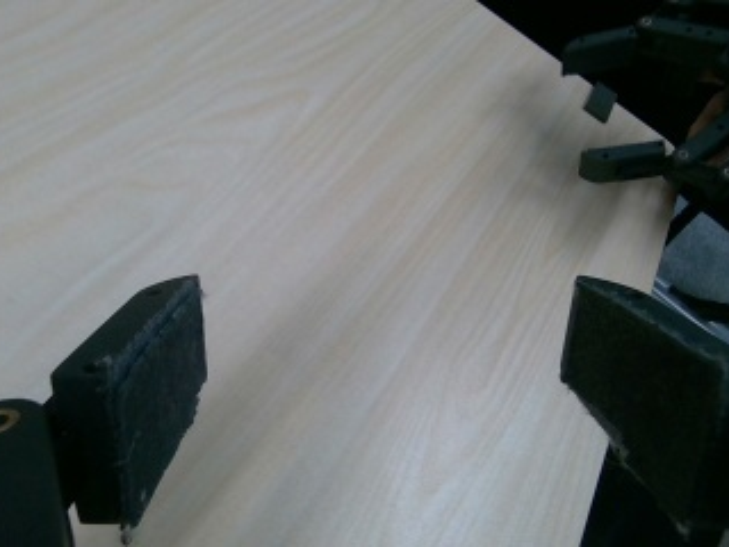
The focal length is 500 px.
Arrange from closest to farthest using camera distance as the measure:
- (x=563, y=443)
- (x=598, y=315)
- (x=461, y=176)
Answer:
(x=598, y=315)
(x=563, y=443)
(x=461, y=176)

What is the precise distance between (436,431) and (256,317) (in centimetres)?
9.1

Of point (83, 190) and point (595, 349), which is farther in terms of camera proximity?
point (83, 190)

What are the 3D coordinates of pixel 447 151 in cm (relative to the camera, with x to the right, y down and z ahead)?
(5.1, -7.6, 30.9)

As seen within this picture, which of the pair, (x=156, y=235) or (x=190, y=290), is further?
(x=156, y=235)

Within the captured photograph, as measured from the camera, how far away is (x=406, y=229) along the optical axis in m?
0.265

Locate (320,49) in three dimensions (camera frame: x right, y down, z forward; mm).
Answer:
(-29, -145, 317)

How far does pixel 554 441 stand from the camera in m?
0.234

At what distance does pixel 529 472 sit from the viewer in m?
0.221

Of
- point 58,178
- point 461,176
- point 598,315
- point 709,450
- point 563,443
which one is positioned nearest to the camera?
point 709,450

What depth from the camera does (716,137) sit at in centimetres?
26.2

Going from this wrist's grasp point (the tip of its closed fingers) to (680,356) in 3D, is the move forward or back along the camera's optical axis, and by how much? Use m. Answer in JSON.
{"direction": "back", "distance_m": 0.043}

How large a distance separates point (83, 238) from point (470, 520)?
0.643 ft

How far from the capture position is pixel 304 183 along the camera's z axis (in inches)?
10.09

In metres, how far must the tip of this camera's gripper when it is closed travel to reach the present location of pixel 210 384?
0.106

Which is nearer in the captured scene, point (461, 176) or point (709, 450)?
point (709, 450)

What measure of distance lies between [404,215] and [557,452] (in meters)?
0.138

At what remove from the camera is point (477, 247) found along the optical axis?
277mm

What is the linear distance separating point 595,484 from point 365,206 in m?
0.173

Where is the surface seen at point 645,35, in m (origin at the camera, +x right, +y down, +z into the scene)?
(0.165, -0.140, 0.296)

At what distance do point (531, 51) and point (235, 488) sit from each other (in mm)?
392

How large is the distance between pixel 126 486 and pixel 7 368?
0.451ft

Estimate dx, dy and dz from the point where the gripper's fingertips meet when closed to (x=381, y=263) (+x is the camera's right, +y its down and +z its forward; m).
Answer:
(0.004, -0.013, 0.134)

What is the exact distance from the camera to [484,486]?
21.0 cm

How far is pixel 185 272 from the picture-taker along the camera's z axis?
0.208m

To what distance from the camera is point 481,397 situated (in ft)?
0.757

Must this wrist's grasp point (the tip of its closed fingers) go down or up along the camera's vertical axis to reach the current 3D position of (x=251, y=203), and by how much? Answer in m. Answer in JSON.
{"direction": "up", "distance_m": 0.041}
